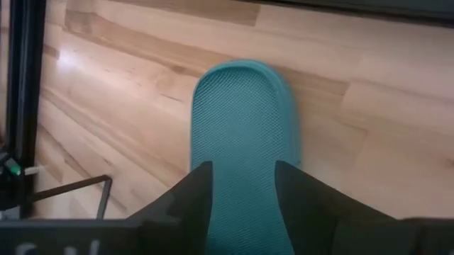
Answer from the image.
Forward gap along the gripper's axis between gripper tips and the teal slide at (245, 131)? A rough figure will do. 5 cm
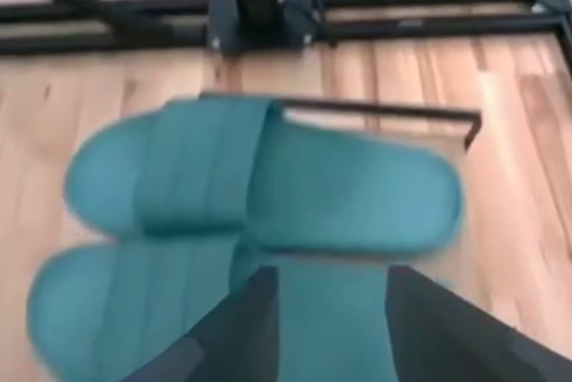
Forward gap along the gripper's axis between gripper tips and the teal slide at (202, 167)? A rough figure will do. 20 cm
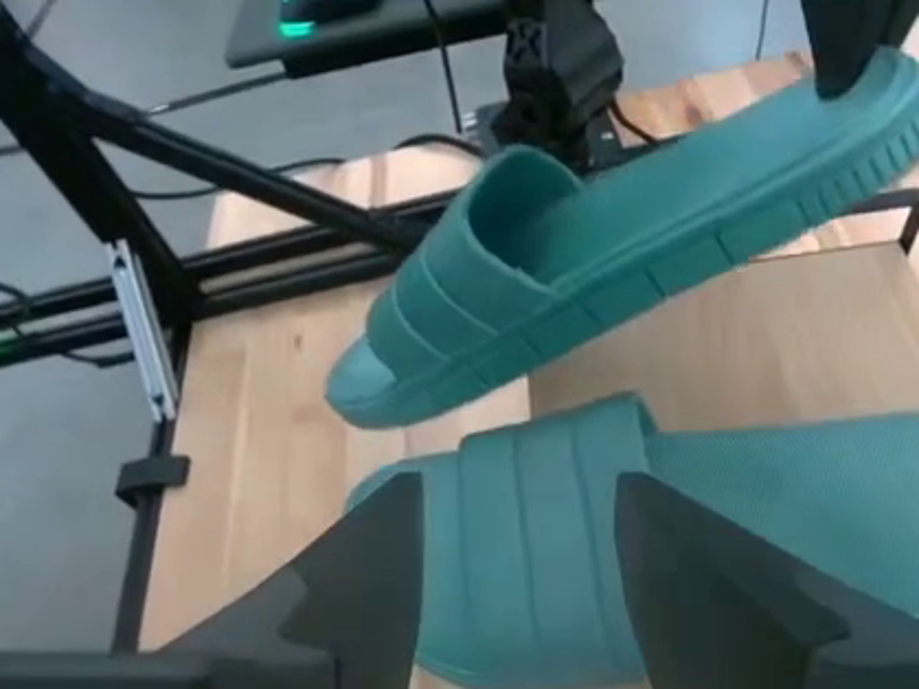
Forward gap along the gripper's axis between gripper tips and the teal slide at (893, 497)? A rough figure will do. 13 cm
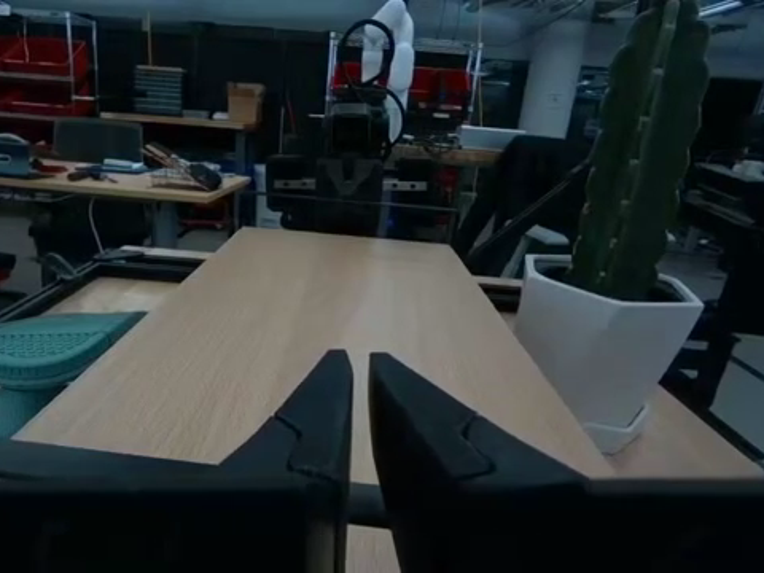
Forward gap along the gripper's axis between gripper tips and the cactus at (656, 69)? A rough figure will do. 32 cm
